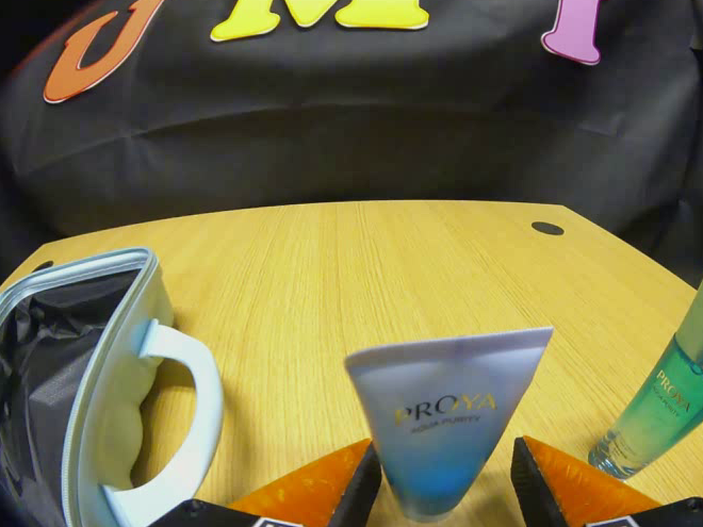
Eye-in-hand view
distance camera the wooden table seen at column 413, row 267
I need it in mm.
Roughly 344 mm
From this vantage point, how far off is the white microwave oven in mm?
No white microwave oven in this image
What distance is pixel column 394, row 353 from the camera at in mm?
Roughly 73 mm
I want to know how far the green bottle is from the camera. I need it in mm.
Roughly 70 mm
